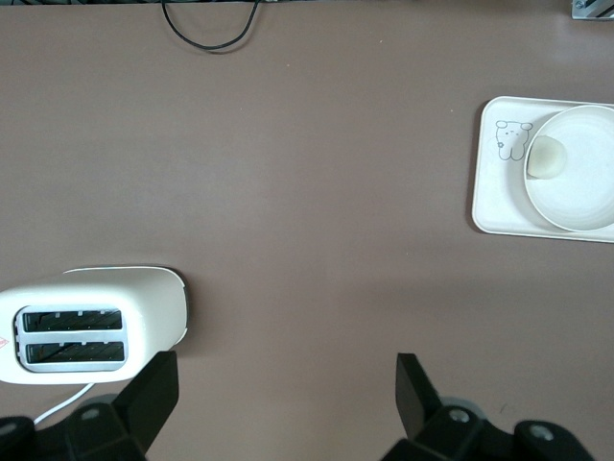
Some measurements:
| point (171, 80) distance to camera | 60.6 centimeters |
| point (229, 406) distance to camera | 63.7 centimeters |
| point (181, 373) distance to camera | 63.4 centimeters |
